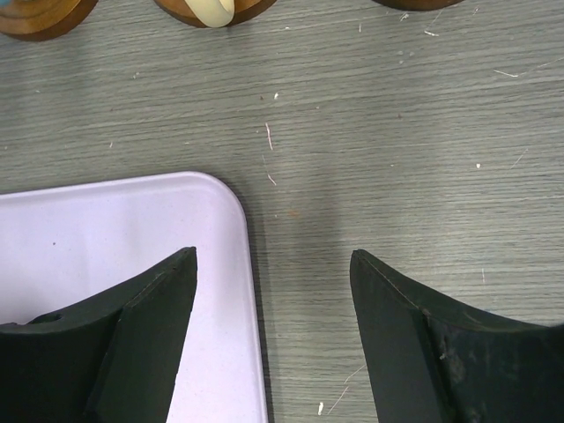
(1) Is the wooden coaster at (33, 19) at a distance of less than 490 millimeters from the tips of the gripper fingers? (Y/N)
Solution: Y.
